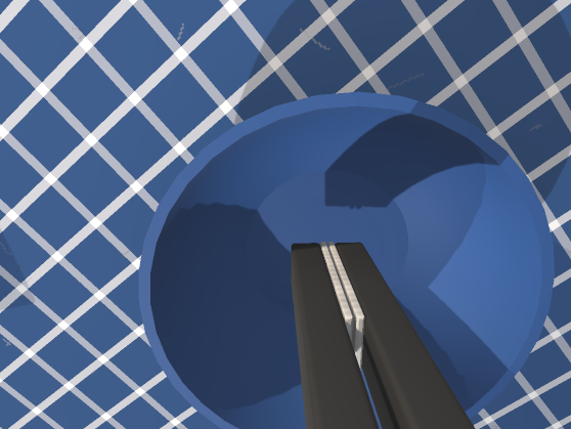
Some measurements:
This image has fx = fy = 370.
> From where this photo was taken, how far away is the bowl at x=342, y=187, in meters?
approx. 0.124 meters
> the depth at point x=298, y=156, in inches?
approx. 4.5 inches
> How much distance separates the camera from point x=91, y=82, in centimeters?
approx. 11.6 centimeters
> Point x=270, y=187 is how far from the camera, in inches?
approx. 4.8 inches
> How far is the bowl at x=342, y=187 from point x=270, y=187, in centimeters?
approx. 2.4 centimeters
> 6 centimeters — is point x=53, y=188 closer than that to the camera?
no
